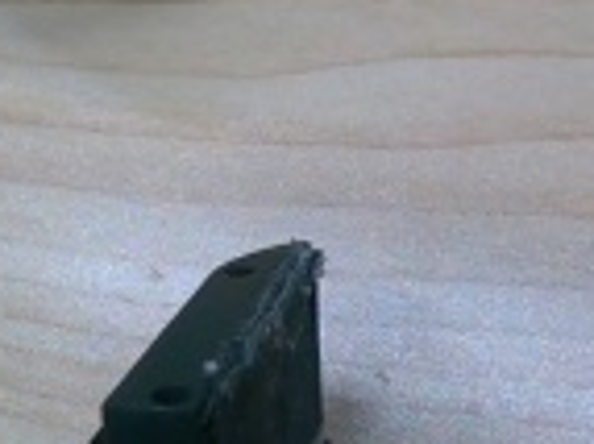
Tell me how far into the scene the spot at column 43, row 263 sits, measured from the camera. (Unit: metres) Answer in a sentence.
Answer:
Measured from the camera, the spot at column 43, row 263 is 0.127 m away.
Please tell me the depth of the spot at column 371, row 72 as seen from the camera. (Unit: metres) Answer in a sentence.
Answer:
From where the picture was taken, the spot at column 371, row 72 is about 0.136 m away.
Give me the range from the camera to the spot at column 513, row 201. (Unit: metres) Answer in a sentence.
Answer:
The camera sees the spot at column 513, row 201 at a depth of 0.120 m.
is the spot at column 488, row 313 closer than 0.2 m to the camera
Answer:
yes
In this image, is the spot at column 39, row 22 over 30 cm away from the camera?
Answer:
no
